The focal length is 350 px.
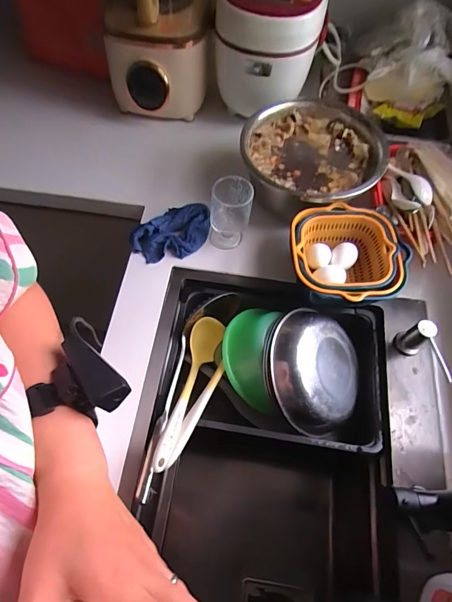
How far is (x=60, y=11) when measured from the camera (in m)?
0.817

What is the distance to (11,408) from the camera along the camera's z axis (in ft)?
0.703

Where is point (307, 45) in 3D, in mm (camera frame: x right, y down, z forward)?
(147, -469, 746)

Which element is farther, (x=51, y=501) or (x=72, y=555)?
(x=51, y=501)

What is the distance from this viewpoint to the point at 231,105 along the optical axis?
891mm

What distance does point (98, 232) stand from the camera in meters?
0.818

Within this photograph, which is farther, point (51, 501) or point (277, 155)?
point (277, 155)

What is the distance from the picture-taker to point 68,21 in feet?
2.692

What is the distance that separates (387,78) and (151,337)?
73.5cm

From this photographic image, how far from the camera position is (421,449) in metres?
0.525

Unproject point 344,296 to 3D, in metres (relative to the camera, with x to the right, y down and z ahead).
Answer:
(0.177, -0.002, 0.556)

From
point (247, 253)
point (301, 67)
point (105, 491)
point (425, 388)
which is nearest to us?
point (105, 491)

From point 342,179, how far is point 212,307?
334 mm

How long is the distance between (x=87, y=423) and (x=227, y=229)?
47.7 cm

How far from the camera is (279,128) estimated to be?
75.9 centimetres

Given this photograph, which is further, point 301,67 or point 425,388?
point 301,67

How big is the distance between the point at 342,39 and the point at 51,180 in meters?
0.807

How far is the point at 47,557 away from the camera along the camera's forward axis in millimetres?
195

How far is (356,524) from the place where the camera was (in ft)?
2.550

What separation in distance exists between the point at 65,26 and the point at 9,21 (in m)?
0.134

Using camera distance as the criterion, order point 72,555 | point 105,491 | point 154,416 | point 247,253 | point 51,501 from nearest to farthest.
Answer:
point 72,555 < point 51,501 < point 105,491 < point 154,416 < point 247,253

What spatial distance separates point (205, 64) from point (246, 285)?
48.5 cm

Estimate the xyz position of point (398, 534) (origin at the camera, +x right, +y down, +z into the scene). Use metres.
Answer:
(0.297, 0.407, 0.585)
